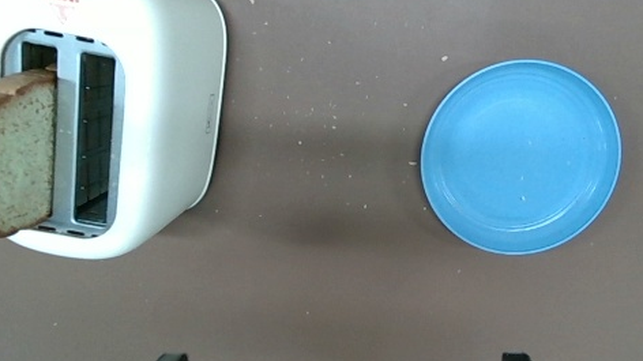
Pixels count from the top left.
the blue plate, width
Answer: The blue plate measures 0.198 m across.
What's the depth of the toaster in this frame?
Answer: The distance from the camera to the toaster is 0.364 m.
If I drew a straight line from the toaster at x=132, y=36 to the bread slice at x=2, y=124, how long would it be?
Answer: As the crow flies, the toaster at x=132, y=36 to the bread slice at x=2, y=124 is 0.099 m.
